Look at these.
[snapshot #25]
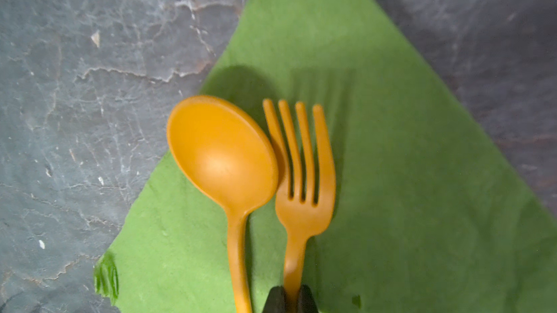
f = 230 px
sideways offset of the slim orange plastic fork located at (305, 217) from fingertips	right 6 millimetres
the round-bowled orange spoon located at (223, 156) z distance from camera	82 millimetres
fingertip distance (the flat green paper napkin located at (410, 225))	57 millimetres
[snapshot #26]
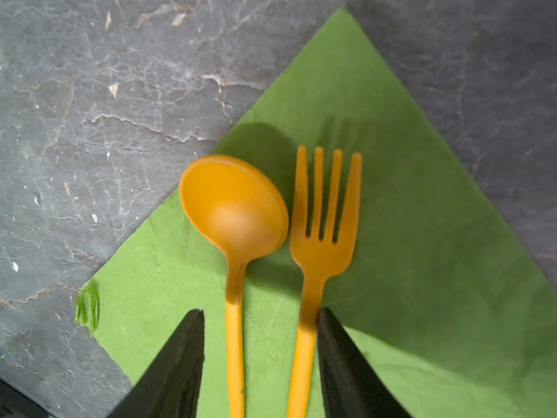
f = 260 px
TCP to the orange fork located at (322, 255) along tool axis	6 millimetres
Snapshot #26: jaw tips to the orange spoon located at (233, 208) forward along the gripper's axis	14 millimetres
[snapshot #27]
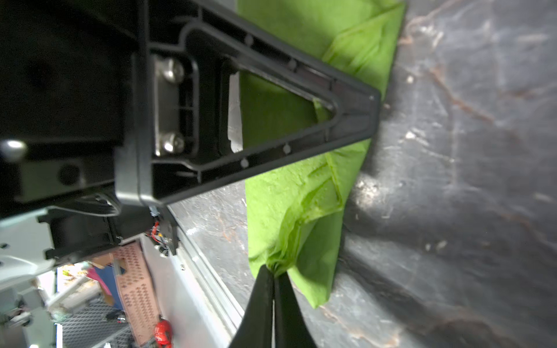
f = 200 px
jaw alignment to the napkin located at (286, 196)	right 9 millimetres / up 25 millimetres
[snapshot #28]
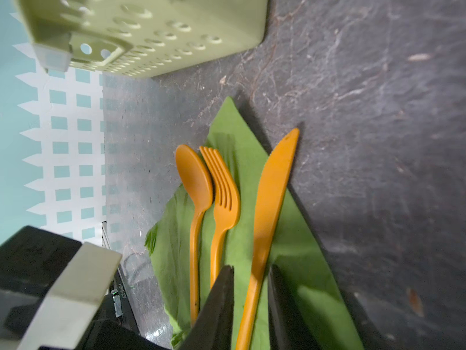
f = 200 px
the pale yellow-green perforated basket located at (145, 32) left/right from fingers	left 47 millimetres
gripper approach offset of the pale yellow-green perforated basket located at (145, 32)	46 millimetres
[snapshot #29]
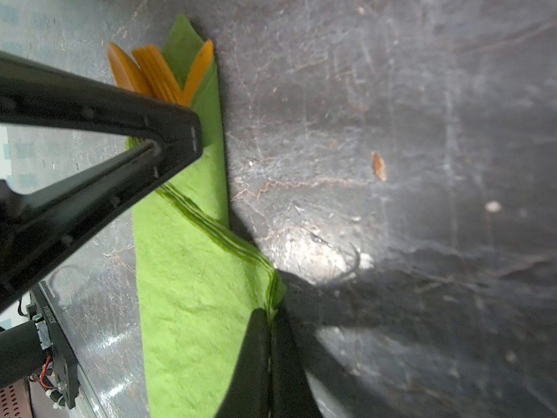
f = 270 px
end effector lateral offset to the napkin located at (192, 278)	left 34 millimetres
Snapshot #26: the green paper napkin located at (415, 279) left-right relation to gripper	right
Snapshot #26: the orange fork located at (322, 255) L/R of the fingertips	right
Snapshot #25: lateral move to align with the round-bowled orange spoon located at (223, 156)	left 24 millimetres
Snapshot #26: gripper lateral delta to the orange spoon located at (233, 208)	left 8 millimetres
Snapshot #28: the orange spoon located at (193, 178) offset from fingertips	left 38 millimetres / up 20 millimetres / forward 57 millimetres
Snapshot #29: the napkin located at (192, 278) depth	121 millimetres
